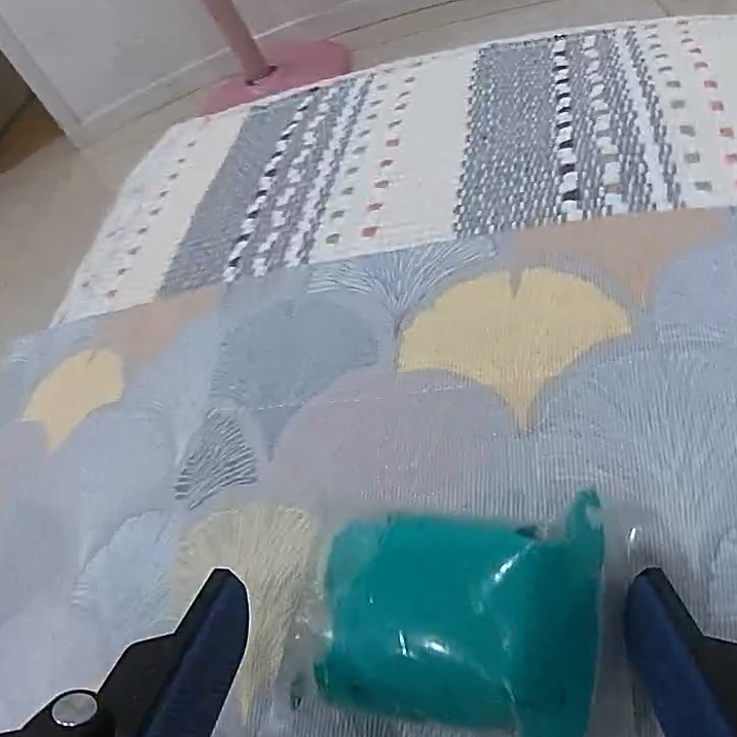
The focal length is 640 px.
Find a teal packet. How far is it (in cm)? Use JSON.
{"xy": [468, 623], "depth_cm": 10.0}
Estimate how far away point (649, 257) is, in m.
0.157
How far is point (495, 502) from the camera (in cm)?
13.6
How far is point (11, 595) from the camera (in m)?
0.167
